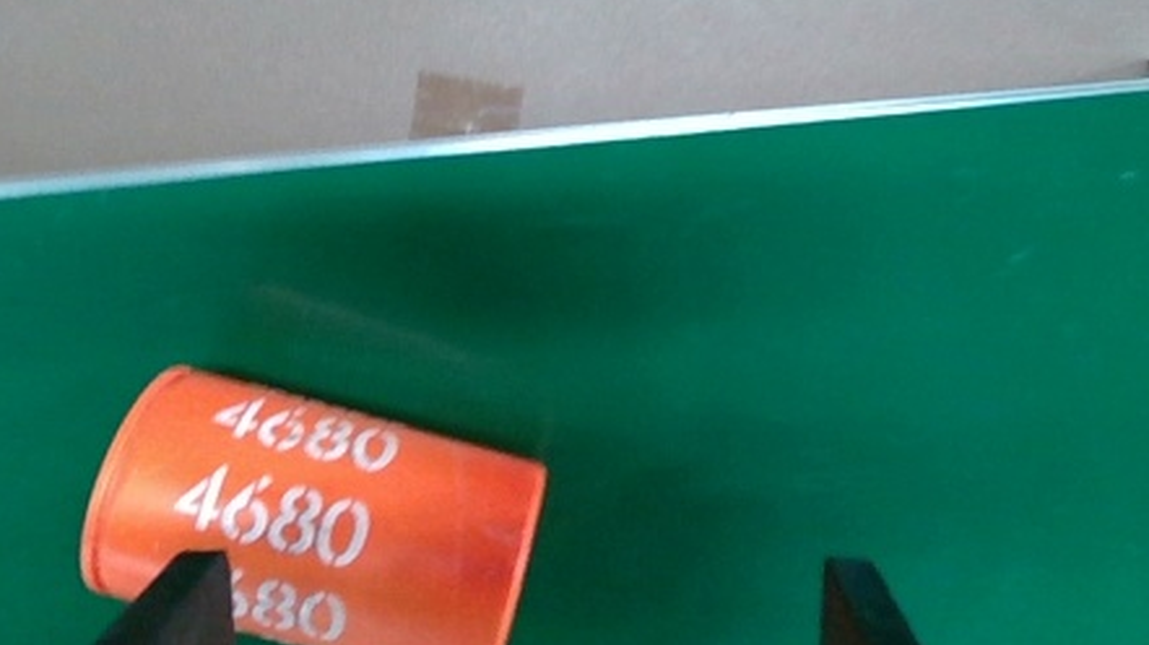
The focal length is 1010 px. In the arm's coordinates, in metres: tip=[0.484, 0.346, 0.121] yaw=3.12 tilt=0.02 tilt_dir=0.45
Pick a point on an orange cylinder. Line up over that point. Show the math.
Orange cylinder: at (315, 526)
Where the gripper would land: (553, 472)
Gap right in the picture ≈ -0.045 m
Gap up in the picture ≈ -0.002 m
Picture right, in the arm's axes = (cos(yaw), sin(yaw)) = (cos(3.12), sin(3.12)) = (-1.000, 0.022)
Picture up, in the arm's axes = (-sin(yaw), cos(yaw)) = (-0.022, -1.000)
Move = gap right × picture right + gap up × picture up = -0.045 × (-1.000, 0.022) + (-0.002) × (-0.022, -1.000) = (0.045, 0.001) m
Target = tip + move = (0.484, 0.346) + (0.045, 0.001) = (0.529, 0.347) m
Distance to move = √(0.045² + 0.001²) = 0.045 m
Lined up before the move (within 0.02 m)? 0.045 ≥ 0.02, so no
